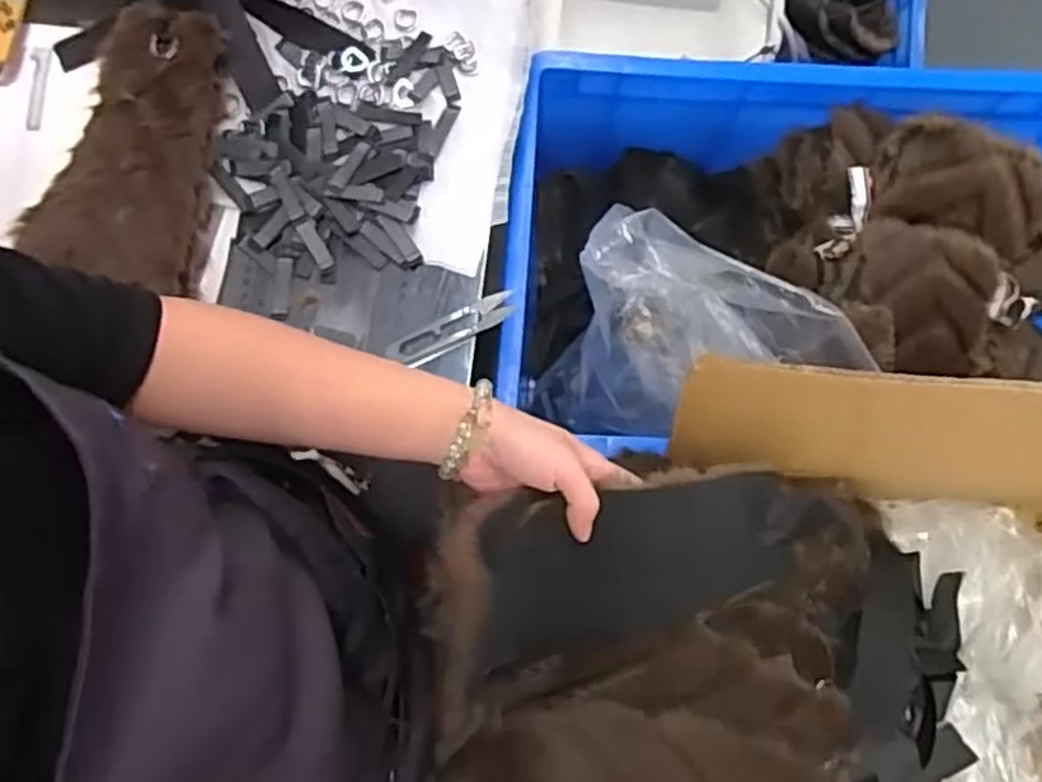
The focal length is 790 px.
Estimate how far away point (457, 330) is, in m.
0.577
